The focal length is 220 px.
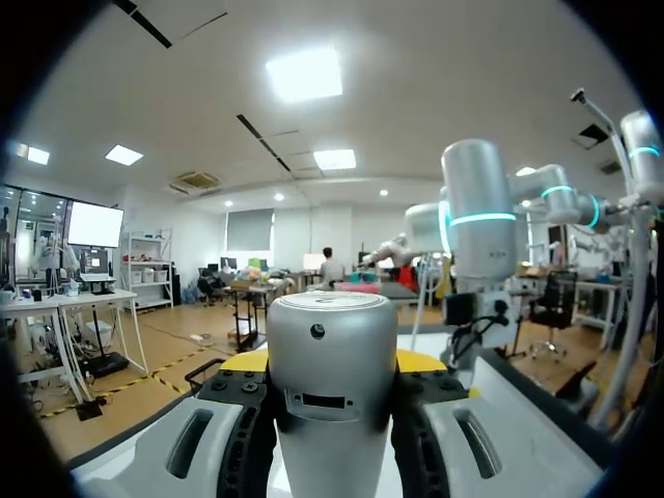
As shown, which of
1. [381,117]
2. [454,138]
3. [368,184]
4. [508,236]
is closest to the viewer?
[508,236]

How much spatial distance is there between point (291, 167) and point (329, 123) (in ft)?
4.607

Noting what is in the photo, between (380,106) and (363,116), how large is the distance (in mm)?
268

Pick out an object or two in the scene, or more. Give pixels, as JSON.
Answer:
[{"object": "probe", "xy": [332, 354]}]

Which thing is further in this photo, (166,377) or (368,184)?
(368,184)

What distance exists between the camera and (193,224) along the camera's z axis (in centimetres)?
468.1

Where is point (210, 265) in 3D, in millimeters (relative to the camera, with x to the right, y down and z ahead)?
(-3388, 217, 5167)

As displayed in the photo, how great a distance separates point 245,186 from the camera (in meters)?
4.144

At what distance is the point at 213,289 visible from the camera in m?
4.493

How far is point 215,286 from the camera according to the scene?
4648 mm

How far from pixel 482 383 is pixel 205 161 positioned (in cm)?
391.7

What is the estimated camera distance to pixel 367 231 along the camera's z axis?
5179mm

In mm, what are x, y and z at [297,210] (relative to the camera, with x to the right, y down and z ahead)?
(-977, -1144, 5228)

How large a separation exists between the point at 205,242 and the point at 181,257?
0.911 meters

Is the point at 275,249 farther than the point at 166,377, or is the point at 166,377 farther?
the point at 275,249

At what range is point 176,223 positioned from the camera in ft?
13.706

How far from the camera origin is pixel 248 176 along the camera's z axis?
3751 millimetres

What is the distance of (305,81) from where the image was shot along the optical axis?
1449 millimetres
